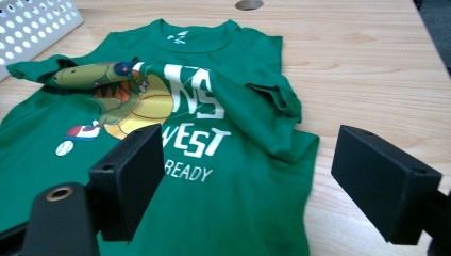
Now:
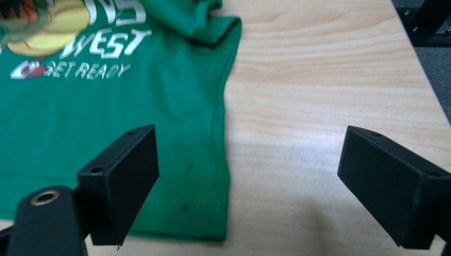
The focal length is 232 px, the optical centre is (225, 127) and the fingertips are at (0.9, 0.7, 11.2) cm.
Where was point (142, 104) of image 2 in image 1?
[224, 219]
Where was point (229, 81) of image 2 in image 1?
[307, 206]
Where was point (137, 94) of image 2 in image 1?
[220, 206]
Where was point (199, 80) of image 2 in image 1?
[279, 201]
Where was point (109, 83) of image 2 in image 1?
[192, 187]
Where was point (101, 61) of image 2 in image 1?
[185, 159]
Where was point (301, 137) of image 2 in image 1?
out of view
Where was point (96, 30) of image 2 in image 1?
[180, 122]
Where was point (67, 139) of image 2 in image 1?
[155, 246]
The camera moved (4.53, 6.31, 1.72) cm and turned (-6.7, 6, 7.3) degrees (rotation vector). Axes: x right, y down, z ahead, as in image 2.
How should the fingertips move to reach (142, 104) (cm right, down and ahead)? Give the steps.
Match in image 1: (224, 219)
Lens distortion: small
Corrected for the turn = (224, 219) rotated by (6.7, -6, -7.3) degrees = (210, 190)
Shift in y = 190 - 104 = 86 px
Pixels from centre = 190 - 127 = 63 px
Depth = (focal length * move down - pixels from centre * move ahead) / shift = (232 * 6.31 - 63 * 1.72) / 86 = (1463.92 - 108.36) / 86 = 1355.56 / 86 = 15.8 cm
Right of the camera = (x - centre x) * depth / focal length = (142 - 225) * 15.8 / 232 = -5.7 cm
Down from the camera = (y - centre y) * depth / focal length = (104 - 127) * 15.8 / 232 = -1.6 cm
From the fingertips = (right, down, depth) - fingertips = (-5.7, -1.6, 15.8) - (0.9, 0.7, 11.2) = (-6.6, -2.3, 4.6) cm
Would closing now pinch that exact spot? no
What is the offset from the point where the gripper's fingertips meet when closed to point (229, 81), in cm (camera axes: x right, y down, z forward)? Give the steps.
Match in image 1: (307, 206)
Lens distortion: small
Corrected for the turn = (307, 206) rotated by (6.7, -6, -7.3) degrees = (286, 166)
Shift in y = 166 - 81 = 85 px
Pixels from centre = 166 - 127 = 39 px
Depth = (focal length * move down - pixels from centre * move ahead) / shift = (232 * 6.31 - 39 * 1.72) / 85 = (1463.92 - 67.08) / 85 = 1396.84 / 85 = 16.4 cm
Right of the camera = (x - centre x) * depth / focal length = (229 - 225) * 16.4 / 232 = 0.3 cm
Down from the camera = (y - centre y) * depth / focal length = (81 - 127) * 16.4 / 232 = -3.3 cm
From the fingertips = (right, down, depth) - fingertips = (0.3, -3.3, 16.4) - (0.9, 0.7, 11.2) = (-0.6, -4.0, 5.2) cm
Would closing now pinch that exact spot? no
